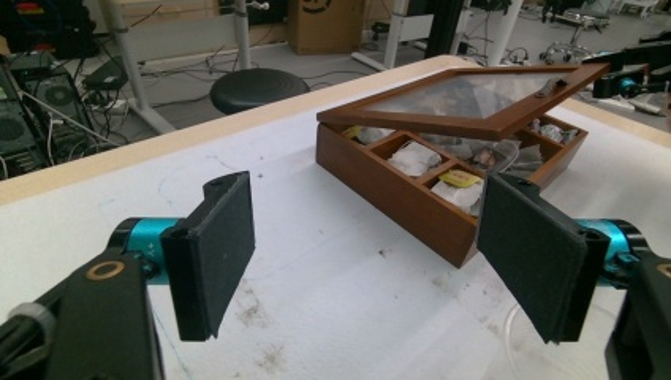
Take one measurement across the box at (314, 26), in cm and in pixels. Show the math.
Physical size ≈ 55.2 cm
Endpoints: (288, 26), (361, 26)
Size in the image = 361 - 288 = 73 px
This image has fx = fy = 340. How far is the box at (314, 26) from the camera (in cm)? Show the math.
Depth = focal length · physical size / size in the image = 340 · 55.2 / 73 = 257.1 cm
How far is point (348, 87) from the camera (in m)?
0.59
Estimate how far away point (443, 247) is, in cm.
29.3
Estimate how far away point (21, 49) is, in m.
2.06
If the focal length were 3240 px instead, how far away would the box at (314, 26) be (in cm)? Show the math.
Depth = focal length · physical size / size in the image = 3240 · 55.2 / 73 = 2450.0 cm
